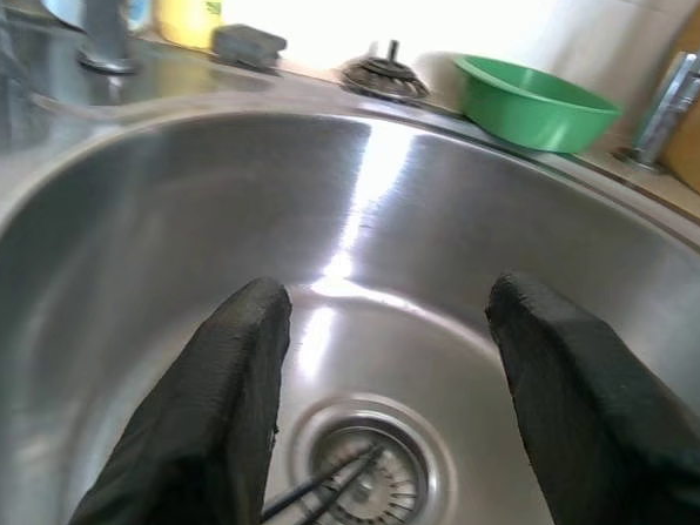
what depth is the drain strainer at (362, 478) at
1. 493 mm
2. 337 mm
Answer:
2
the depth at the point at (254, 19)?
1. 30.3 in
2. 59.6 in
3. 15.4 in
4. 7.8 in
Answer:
3
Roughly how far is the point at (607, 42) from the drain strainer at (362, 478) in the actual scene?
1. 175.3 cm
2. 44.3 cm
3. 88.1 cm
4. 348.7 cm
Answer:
2
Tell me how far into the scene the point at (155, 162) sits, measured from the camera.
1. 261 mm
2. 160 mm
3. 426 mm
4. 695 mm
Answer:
1
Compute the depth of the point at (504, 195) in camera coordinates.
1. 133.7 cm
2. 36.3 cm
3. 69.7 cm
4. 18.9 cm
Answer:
2
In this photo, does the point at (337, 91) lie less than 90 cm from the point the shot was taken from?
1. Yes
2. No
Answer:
1
